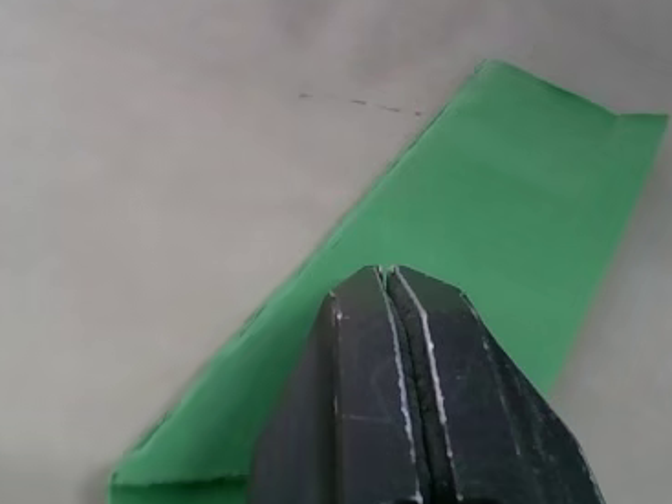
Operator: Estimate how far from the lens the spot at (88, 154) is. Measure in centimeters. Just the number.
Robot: 11.7
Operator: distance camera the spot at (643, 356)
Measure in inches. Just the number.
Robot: 4.6
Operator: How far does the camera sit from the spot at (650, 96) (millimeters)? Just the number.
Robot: 162
